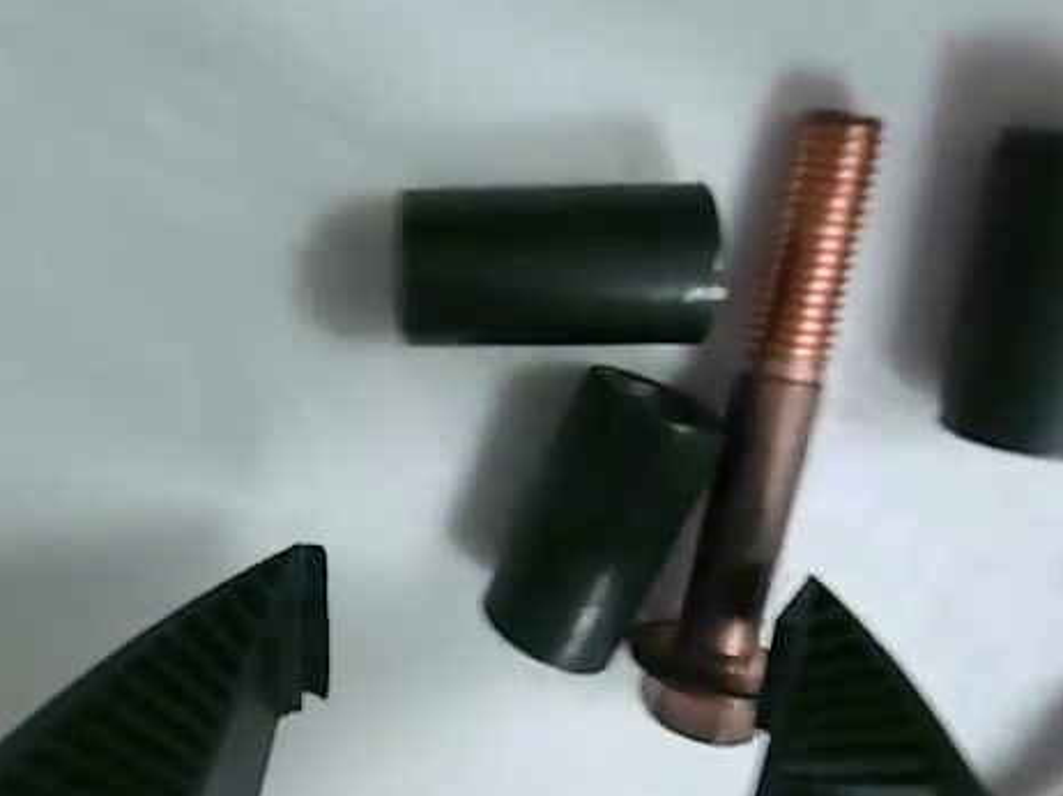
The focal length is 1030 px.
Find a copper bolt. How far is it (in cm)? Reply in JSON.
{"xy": [700, 659], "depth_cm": 12.7}
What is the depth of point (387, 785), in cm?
14.1
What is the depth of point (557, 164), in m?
0.114
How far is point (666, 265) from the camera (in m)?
0.104
